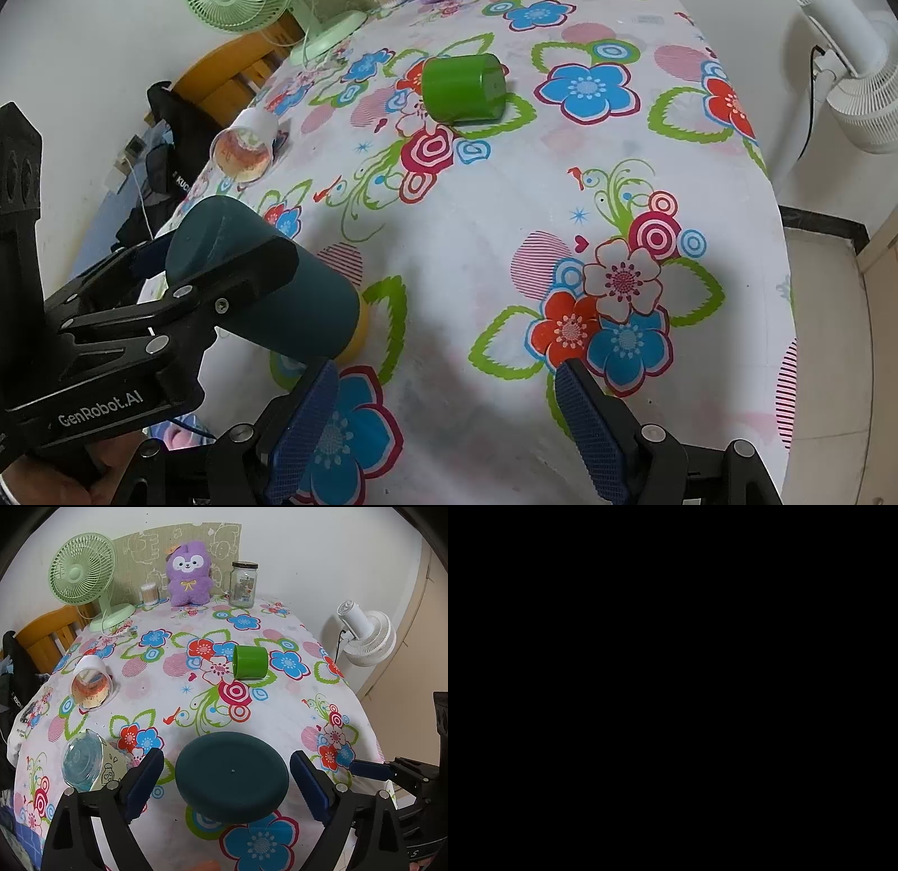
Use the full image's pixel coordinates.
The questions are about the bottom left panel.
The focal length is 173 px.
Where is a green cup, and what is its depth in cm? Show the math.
Location: (250, 662)
Endpoints: (250, 645), (250, 680)
Apparent size = 680 - 645 = 35 px
True size ≈ 5.1 cm
Distance = focal length * true size / apparent size = 173 * 5.1 / 35 = 25.2 cm
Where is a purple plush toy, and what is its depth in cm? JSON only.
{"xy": [189, 578], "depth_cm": 39.2}
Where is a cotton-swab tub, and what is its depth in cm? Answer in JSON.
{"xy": [150, 594], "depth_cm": 44.9}
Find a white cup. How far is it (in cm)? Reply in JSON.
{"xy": [91, 685], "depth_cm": 25.3}
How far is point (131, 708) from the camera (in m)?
0.230
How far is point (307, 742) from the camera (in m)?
0.207
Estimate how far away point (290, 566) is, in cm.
45.3
